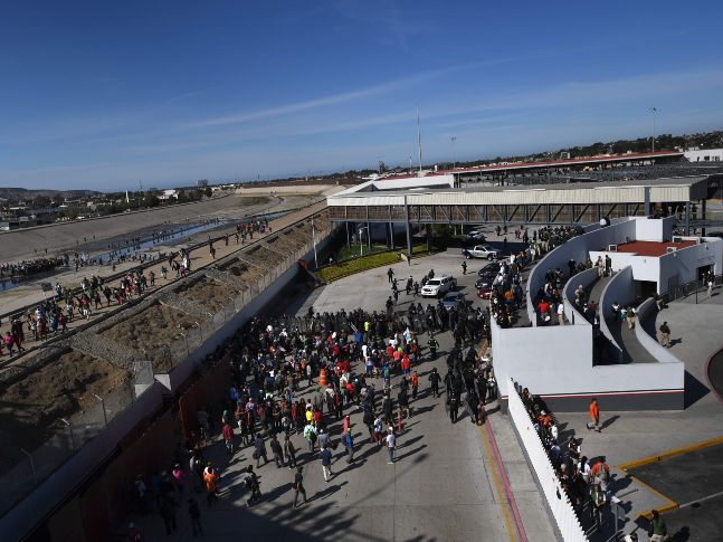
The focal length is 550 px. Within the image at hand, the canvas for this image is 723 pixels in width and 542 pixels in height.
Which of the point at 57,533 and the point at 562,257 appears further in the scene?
the point at 562,257

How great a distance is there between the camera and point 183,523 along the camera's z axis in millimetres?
13044

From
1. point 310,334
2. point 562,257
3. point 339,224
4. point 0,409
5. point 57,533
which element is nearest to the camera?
point 57,533

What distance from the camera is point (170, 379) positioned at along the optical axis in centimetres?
1903

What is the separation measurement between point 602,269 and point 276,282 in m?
18.7

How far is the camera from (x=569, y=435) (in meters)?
15.9

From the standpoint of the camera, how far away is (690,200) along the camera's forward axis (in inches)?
1281

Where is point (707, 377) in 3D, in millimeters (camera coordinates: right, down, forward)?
(11980, 3674, 19206)

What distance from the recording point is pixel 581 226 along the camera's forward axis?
36793 millimetres

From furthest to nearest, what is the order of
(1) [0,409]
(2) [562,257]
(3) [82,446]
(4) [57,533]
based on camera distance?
(2) [562,257]
(1) [0,409]
(3) [82,446]
(4) [57,533]

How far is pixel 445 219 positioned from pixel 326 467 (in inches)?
1270

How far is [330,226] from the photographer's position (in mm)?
52795

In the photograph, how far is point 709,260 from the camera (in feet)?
100

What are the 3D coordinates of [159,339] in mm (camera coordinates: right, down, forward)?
(-9139, 3081, 24592)

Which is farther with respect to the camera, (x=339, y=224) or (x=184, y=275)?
(x=339, y=224)

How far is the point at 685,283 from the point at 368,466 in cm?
2310

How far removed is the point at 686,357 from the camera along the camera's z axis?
69.4 ft

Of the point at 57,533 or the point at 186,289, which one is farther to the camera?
the point at 186,289

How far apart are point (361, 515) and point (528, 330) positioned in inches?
309

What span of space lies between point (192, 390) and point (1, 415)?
5.60m

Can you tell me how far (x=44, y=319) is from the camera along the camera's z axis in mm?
23671

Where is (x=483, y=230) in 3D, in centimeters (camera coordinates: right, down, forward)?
(1312, -433, 5936)

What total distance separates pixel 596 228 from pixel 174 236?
46.2m
